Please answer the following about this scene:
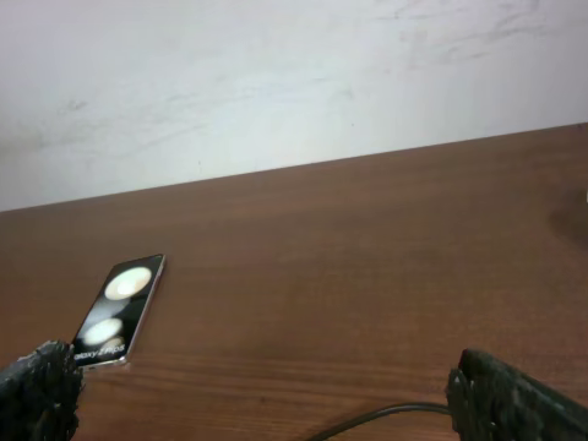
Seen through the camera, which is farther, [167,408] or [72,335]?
[72,335]

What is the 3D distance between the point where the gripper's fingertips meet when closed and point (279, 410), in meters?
0.206

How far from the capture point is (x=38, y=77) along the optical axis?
2.109 feet

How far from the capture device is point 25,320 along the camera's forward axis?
0.443m

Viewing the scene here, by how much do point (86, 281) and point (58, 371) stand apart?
1.496 feet

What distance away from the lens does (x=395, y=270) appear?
374mm

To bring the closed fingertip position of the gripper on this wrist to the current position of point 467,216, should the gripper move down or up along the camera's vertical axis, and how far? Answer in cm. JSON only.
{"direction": "up", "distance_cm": 3.9}

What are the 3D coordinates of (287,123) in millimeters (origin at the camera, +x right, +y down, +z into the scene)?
(-11, -149, 611)

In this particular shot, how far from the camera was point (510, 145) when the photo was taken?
0.533 meters

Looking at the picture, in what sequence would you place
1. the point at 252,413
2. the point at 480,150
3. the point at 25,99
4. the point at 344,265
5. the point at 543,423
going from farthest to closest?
the point at 25,99
the point at 480,150
the point at 344,265
the point at 252,413
the point at 543,423

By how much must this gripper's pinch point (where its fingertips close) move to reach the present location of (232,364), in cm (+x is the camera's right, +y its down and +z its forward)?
(-4.4, 8.2, 22.6)

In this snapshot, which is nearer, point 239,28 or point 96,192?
point 239,28

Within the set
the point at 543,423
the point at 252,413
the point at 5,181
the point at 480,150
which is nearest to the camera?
the point at 543,423

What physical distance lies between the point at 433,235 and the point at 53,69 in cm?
64.1

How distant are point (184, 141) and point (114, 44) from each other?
0.179m

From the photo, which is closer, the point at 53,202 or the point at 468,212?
the point at 468,212

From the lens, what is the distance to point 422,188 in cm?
49.2

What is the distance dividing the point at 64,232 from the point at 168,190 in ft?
0.608

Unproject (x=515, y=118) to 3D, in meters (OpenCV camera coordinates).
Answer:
(0.297, -0.138, 0.553)

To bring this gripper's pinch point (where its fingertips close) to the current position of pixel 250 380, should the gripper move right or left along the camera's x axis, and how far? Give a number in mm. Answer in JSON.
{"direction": "left", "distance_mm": 27}

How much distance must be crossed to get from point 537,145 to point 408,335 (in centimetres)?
35.1

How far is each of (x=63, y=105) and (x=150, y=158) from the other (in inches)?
6.84

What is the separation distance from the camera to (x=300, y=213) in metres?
0.507

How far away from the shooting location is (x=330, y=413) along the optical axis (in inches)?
10.49

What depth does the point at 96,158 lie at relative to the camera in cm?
70.7

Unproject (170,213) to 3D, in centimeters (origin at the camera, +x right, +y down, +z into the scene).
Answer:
(-19.0, -1.0, 60.2)

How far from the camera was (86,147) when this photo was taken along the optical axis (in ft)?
2.292
